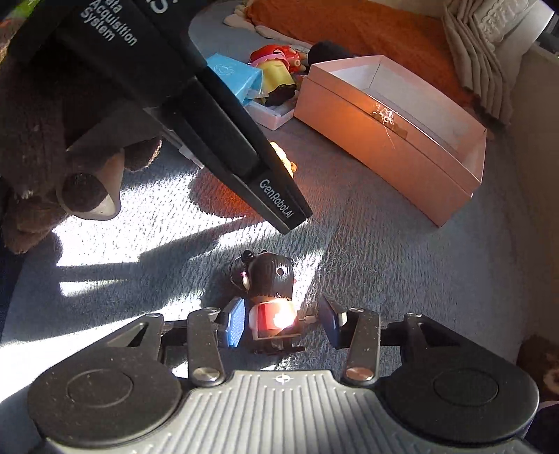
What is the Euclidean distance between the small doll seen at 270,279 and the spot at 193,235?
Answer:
Somewhere around 2.9 inches.
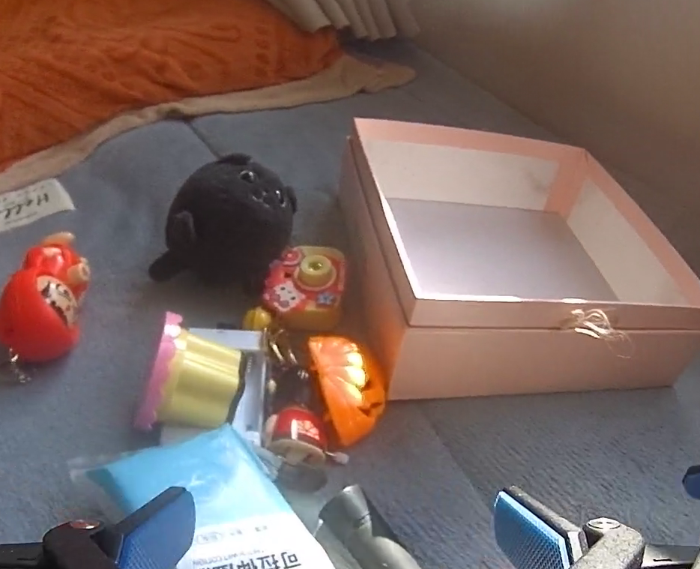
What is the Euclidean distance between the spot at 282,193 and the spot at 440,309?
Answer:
Somewhere around 4.8 inches.
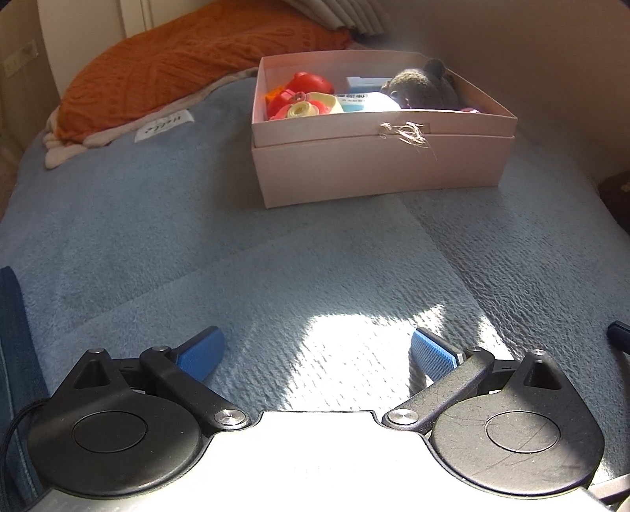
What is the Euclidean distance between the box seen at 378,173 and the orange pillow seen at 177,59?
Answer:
Somewhere around 16.8 inches.
